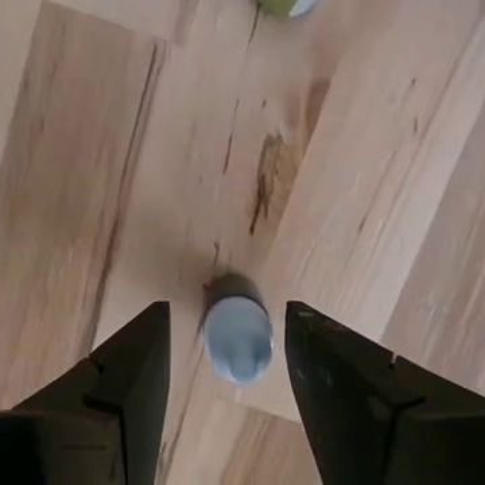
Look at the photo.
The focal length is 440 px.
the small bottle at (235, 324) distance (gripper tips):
0.2cm
